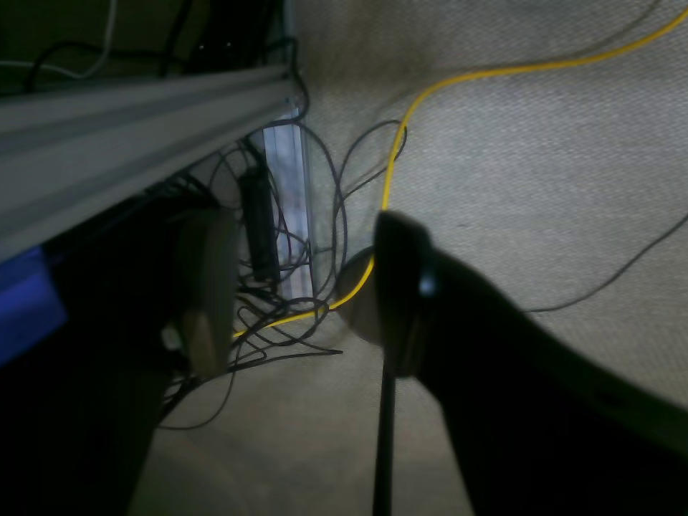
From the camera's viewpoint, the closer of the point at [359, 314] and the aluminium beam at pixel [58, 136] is the aluminium beam at pixel [58, 136].
